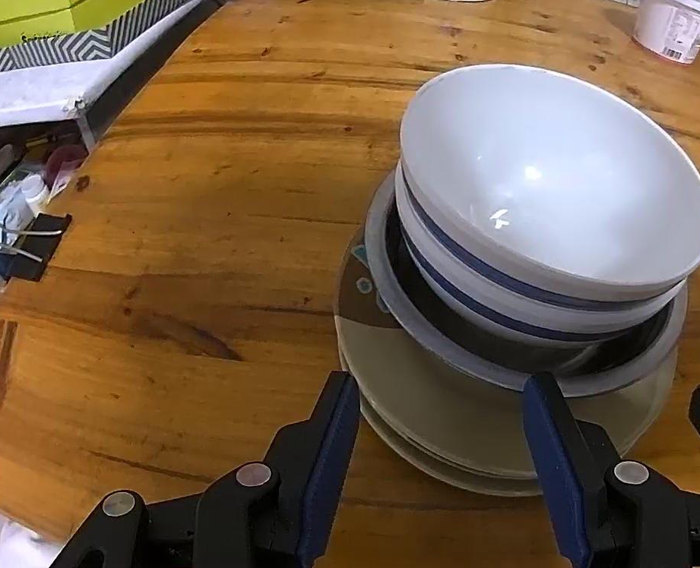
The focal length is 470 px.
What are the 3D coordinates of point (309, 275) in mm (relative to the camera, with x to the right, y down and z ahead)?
(-20, -4, 234)

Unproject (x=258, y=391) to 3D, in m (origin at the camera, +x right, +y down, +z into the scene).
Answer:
(-0.041, 0.046, 0.198)

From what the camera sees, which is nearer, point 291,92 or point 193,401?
point 193,401

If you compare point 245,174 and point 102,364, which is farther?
point 245,174

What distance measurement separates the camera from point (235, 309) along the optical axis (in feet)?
0.733

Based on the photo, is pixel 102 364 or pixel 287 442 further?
pixel 102 364

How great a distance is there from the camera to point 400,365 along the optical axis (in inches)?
6.62

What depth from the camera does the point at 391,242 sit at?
165mm

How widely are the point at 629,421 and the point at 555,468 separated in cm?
9.1

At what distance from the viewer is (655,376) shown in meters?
0.155

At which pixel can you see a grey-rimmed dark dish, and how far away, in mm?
(593, 364), 139 mm

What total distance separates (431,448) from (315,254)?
124 mm

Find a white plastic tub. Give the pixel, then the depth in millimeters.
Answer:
(673, 19), 377 millimeters

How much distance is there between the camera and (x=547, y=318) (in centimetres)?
11.9

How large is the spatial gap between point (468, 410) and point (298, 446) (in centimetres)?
8.5

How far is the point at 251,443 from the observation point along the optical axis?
0.184 metres

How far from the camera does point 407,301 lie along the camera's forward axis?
148mm

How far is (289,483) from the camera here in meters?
0.080

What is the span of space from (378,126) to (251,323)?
0.553ft
